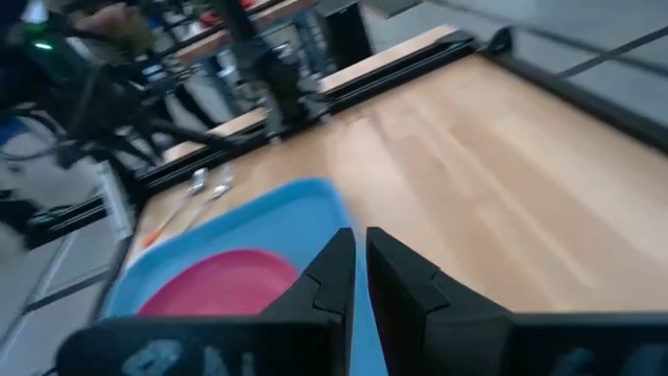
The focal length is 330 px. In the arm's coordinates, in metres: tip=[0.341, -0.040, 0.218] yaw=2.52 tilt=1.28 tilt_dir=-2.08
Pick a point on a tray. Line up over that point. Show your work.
Tray: at (286, 224)
Spot straight below the gripper: below the image
Gap right in the image ≈ -0.169 m
Gap up in the image ≈ 0.272 m
Image right, in the arm's axes = (cos(yaw), sin(yaw)) = (cos(2.52), sin(2.52)) = (-0.813, 0.582)
Image up, in the arm's axes = (-sin(yaw), cos(yaw)) = (-0.582, -0.813)
Move = gap right · image right + gap up · image up = -0.169 · (-0.813, 0.582) + 0.272 · (-0.582, -0.813) = (-0.021, -0.319) m
Target = tip + move = (0.341, -0.040) + (-0.021, -0.319) = (0.320, -0.359) m
Length of the move = √((-0.021)² + (-0.319)²) = 0.320 m
Lined up before moving (within 0.02 m)? 0.320 ≥ 0.02, so no
